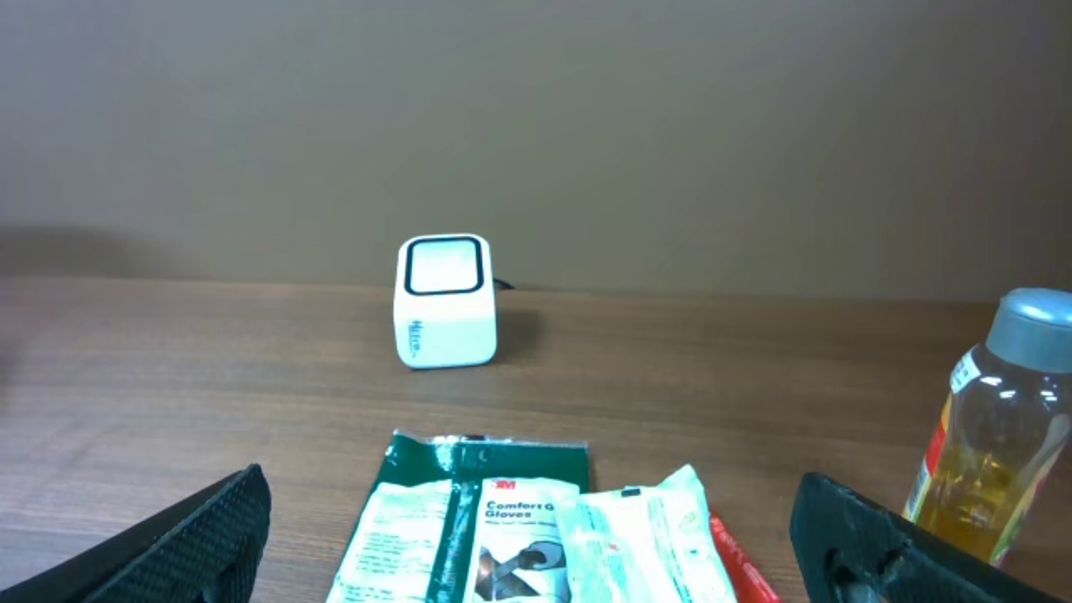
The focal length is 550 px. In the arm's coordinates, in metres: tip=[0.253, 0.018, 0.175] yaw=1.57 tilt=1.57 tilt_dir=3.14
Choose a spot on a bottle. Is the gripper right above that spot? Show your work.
Bottle: at (999, 438)
Going straight down, the gripper lands: below the image
Gap right in the image ~ 0.200 m
Gap up in the image ~ 0.115 m
Image right, in the arm's axes = (cos(yaw), sin(yaw)) = (cos(1.57), sin(1.57)) = (0.001, 1.000)
Image up, in the arm's axes = (-sin(yaw), cos(yaw)) = (-1.000, 0.001)
Move = gap right * image right + gap up * image up = 0.200 * (0.001, 1.000) + 0.115 * (-1.000, 0.001) = (-0.115, 0.200) m
Goal = tip + move = (0.253, 0.018) + (-0.115, 0.200) = (0.138, 0.218) m
Distance to move = sqrt((-0.115)**2 + 0.200**2) = 0.231 m
Lined up (within 0.02 m)? 0.231 >= 0.02, so no
